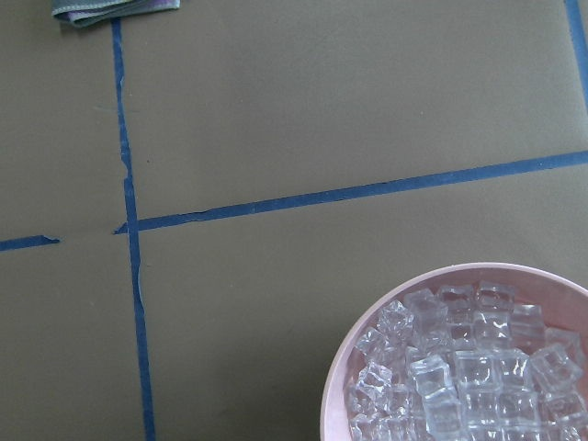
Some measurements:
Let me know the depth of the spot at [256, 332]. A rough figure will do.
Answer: 37 centimeters
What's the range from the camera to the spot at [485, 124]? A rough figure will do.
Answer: 36 centimeters
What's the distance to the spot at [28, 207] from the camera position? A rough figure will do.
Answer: 41 centimeters
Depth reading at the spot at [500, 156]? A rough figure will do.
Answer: 35 centimeters
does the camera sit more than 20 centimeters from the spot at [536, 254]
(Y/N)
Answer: Y
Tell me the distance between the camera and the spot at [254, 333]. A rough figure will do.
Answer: 37 centimeters
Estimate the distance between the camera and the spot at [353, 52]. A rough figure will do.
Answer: 38 centimeters
